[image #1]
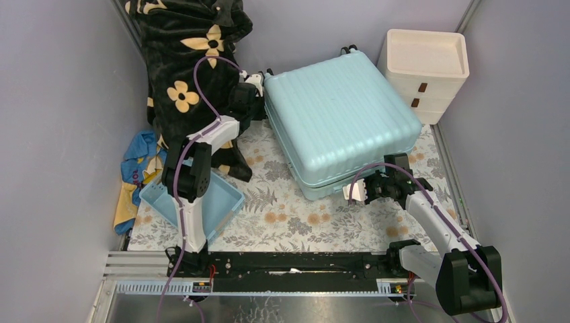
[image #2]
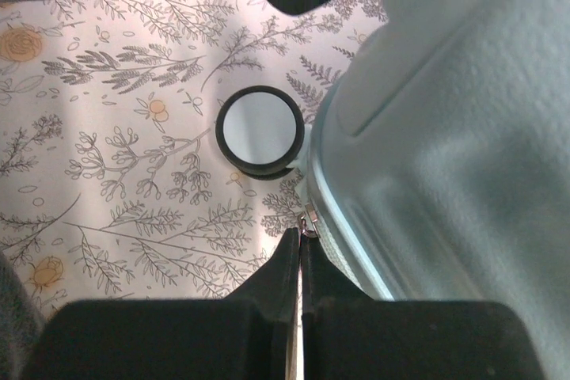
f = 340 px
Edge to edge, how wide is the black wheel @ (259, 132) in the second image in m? 0.055 m
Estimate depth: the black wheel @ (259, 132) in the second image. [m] 0.209 m
